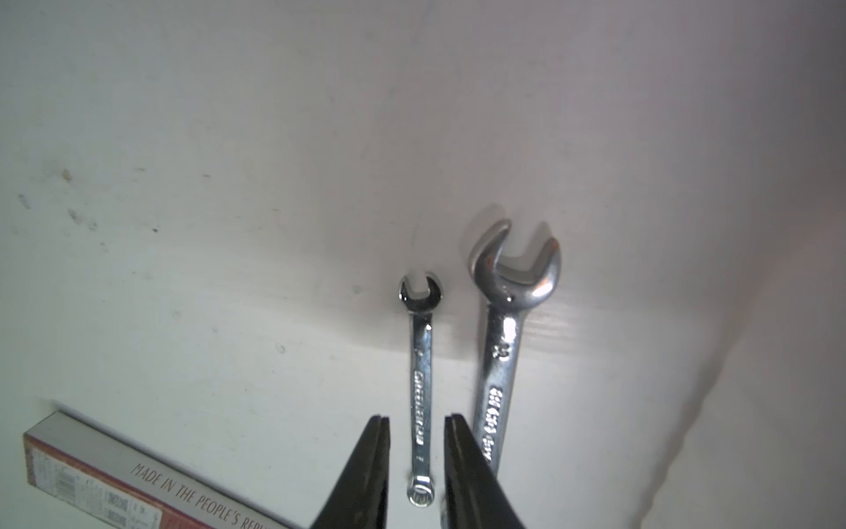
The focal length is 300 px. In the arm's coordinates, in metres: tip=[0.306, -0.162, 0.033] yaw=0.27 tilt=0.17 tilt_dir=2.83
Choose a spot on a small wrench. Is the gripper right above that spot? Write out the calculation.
Small wrench: pixel (422, 379)
Going straight down, the gripper lands at: (427, 375)
Offset right in the picture ≈ -0.003 m
Offset up in the picture ≈ -0.002 m
Picture right, in the arm's axes = (cos(yaw), sin(yaw)) = (cos(0.27), sin(0.27)) = (0.964, 0.267)
Picture up, in the arm's axes = (-sin(yaw), cos(yaw)) = (-0.267, 0.964)
Move = offset right × picture right + offset up × picture up = -0.003 × (0.964, 0.267) + (-0.002) × (-0.267, 0.964) = (-0.002, -0.003) m
Target = tip + move = (0.306, -0.162) + (-0.002, -0.003) = (0.304, -0.165) m
Distance to move = √((-0.002)² + (-0.003)²) = 0.004 m
Lined up (within 0.02 m)? 0.004 < 0.02, so yes
